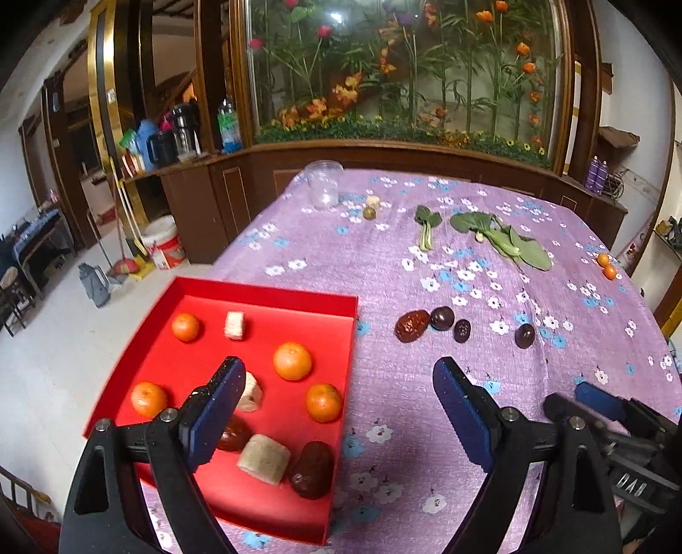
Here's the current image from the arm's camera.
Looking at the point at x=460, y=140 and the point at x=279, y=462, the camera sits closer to the point at x=279, y=462.
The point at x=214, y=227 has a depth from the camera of 146.9 centimetres.
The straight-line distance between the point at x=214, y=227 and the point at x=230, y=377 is 161.4 centimetres.
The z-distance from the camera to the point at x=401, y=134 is 117.9 centimetres.
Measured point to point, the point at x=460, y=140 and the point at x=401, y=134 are 32.0 centimetres apart.
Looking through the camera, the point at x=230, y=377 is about 9.2 centimetres away.
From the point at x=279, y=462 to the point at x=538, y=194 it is 165.7 centimetres.
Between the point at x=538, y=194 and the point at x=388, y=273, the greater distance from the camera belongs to the point at x=538, y=194.
